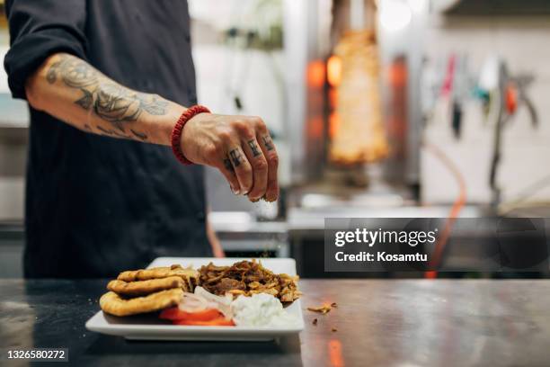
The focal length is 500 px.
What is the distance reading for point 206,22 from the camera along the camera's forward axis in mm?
2639

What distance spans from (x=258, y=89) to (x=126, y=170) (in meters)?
1.41

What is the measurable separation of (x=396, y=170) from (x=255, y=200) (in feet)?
5.89

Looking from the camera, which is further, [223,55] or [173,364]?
[223,55]

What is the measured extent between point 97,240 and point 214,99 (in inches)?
59.2

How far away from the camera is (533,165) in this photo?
283cm

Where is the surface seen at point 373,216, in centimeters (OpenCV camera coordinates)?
(44, 15, 223)

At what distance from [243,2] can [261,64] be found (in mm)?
341

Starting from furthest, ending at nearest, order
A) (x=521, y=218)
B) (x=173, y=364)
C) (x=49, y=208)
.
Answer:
(x=521, y=218) → (x=49, y=208) → (x=173, y=364)

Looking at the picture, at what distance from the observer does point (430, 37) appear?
108 inches

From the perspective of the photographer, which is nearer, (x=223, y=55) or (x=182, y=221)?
(x=182, y=221)

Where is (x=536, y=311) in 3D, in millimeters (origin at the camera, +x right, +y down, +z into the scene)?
(470, 231, 905)

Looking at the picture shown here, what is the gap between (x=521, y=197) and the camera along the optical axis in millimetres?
2797

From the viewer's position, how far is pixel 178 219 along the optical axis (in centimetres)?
142

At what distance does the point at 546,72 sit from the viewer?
9.12ft

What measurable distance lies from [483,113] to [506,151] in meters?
0.26

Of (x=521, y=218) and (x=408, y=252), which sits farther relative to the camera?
(x=521, y=218)

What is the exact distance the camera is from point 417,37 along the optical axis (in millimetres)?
2449

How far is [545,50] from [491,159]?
670mm

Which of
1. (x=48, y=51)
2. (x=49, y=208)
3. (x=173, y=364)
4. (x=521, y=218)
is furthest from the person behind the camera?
(x=521, y=218)

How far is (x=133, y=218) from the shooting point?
1336 millimetres

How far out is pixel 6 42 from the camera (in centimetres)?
245

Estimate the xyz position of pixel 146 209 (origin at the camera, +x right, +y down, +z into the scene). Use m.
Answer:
(-0.35, 0.07, 1.36)
